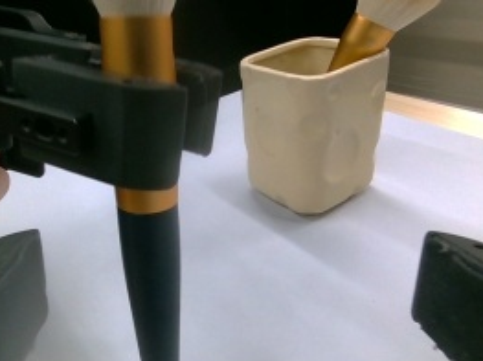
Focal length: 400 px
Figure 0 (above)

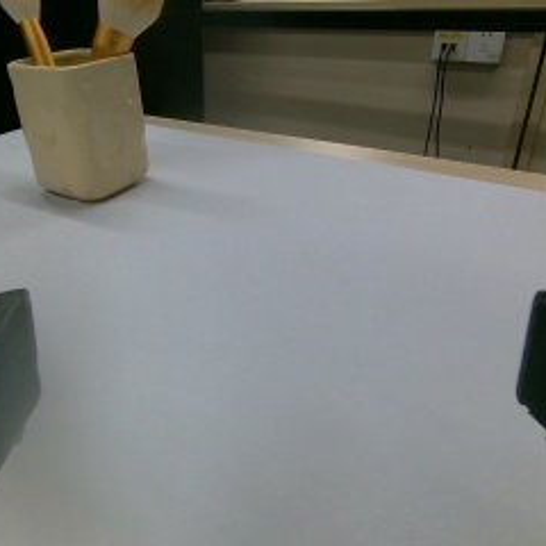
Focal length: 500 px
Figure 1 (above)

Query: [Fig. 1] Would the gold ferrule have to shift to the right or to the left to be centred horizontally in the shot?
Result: right
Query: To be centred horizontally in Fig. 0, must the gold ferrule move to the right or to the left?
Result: left
